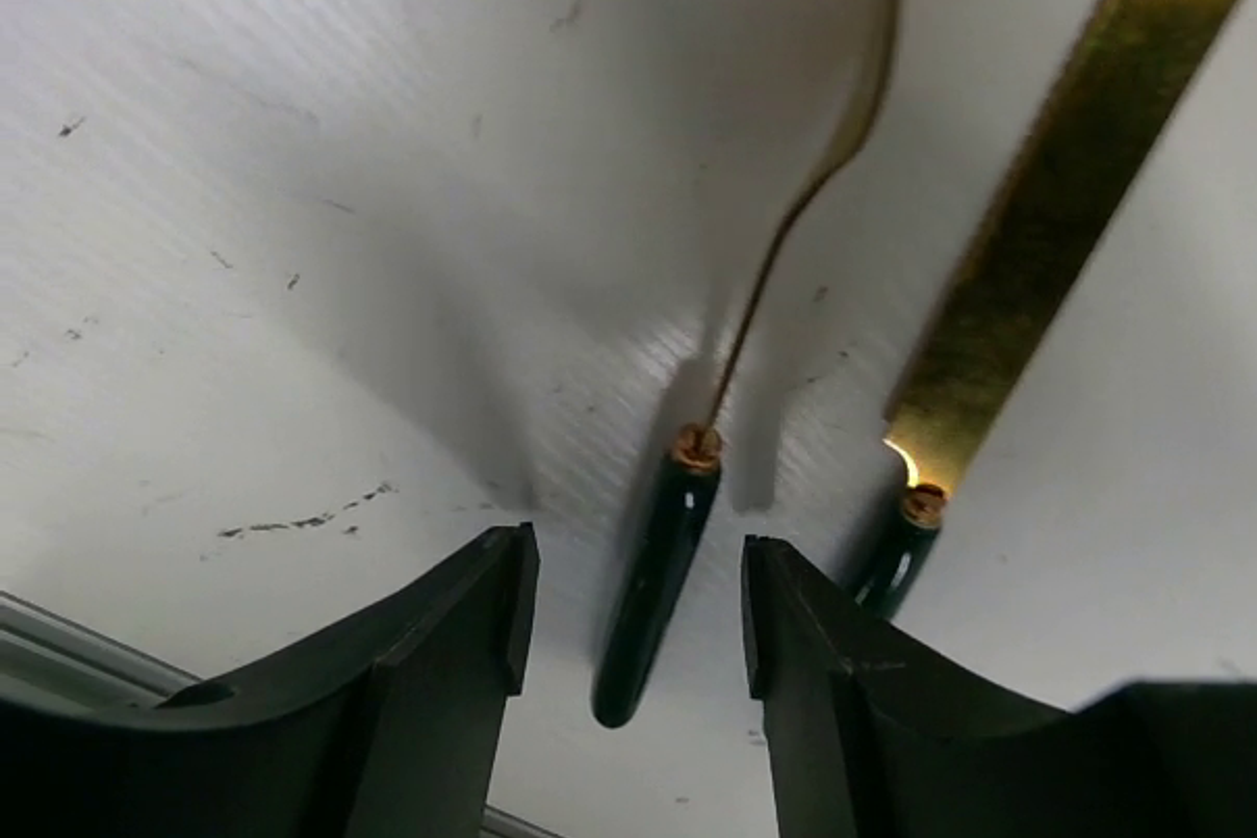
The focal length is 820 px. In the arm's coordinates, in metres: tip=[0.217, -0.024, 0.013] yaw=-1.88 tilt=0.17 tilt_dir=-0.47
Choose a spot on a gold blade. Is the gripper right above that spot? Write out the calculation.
Gold blade: pixel (1162, 9)
Spot straight below the gripper: (632, 543)
Error right in the image ≈ 0.064 m
Error up in the image ≈ 0.088 m
Image right, in the arm's axes = (cos(yaw), sin(yaw)) = (cos(-1.88), sin(-1.88)) = (-0.304, -0.953)
Image up, in the arm's axes = (-sin(yaw), cos(yaw)) = (0.953, -0.304)
Move = error right × image right + error up × image up = 0.064 × (-0.304, -0.953) + 0.088 × (0.953, -0.304) = (0.064, -0.088) m
Target = tip + move = (0.217, -0.024) + (0.064, -0.088) = (0.281, -0.112) m
Length of the move = √(0.064² + (-0.088)²) = 0.109 m
Lined up (within 0.02 m)? 0.109 ≥ 0.02, so no
